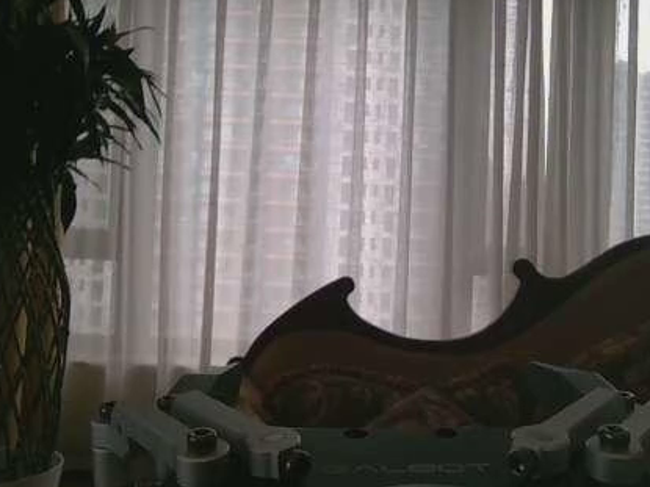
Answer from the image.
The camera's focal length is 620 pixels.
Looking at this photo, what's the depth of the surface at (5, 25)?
Its depth is about 1.62 m.
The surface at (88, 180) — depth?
Roughly 2.47 m.
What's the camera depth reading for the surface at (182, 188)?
2.45 m from the camera.
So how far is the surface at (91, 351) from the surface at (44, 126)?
1.10 m or so.
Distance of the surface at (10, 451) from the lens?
About 1.82 m from the camera.
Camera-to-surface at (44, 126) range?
I'd estimate 1.71 m.
